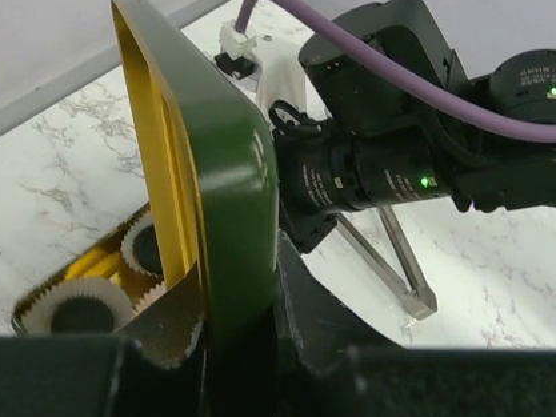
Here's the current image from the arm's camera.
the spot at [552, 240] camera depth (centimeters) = 66.0
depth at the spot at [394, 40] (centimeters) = 25.5
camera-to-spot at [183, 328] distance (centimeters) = 8.2
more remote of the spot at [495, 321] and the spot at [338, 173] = spot at [495, 321]
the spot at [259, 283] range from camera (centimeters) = 9.1
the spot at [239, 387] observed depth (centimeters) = 9.8
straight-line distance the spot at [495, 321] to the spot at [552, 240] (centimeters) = 17.1
